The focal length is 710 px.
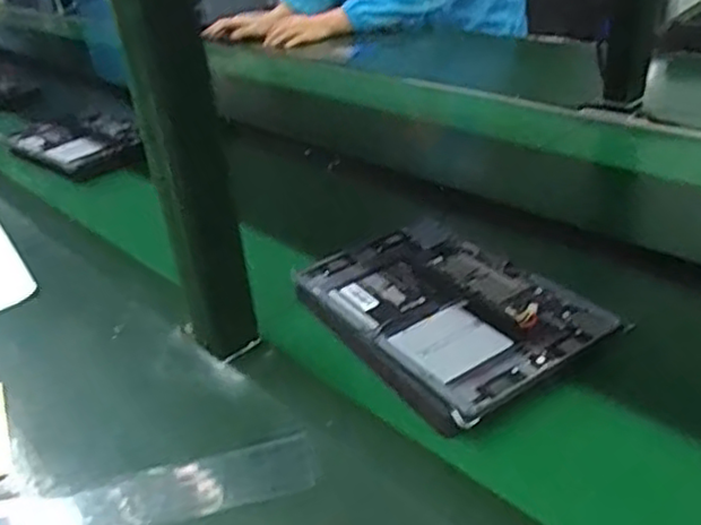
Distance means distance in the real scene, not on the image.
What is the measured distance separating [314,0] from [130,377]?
1.634 metres

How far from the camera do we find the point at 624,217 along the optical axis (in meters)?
1.010

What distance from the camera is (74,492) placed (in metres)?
0.514

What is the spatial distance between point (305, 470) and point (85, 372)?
0.820 feet

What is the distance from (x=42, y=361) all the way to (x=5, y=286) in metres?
0.326

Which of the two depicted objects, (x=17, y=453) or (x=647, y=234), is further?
(x=647, y=234)

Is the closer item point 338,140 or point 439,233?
point 439,233

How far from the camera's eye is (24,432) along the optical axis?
1.903 feet

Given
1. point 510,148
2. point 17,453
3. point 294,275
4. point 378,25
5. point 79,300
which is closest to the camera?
point 17,453

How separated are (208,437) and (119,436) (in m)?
0.078

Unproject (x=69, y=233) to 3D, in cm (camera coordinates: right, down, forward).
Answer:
(-34.6, -3.5, 87.2)

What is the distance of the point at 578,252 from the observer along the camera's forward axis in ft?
2.483

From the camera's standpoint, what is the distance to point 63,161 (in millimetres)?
1128

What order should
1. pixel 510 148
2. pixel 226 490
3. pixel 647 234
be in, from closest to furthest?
pixel 226 490
pixel 647 234
pixel 510 148

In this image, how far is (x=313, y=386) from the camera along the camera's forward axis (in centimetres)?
55.9

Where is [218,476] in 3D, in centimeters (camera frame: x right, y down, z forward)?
(-9.4, 15.2, 50.4)

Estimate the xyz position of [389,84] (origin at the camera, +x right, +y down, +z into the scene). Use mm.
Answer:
(75, -343, 1367)

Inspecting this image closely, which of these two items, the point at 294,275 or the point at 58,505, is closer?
the point at 58,505

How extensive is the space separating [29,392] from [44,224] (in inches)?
13.54

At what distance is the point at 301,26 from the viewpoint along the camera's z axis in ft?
5.696

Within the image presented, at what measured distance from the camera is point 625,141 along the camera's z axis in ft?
3.442

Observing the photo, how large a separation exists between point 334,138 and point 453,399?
0.982 metres

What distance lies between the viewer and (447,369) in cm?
54.6
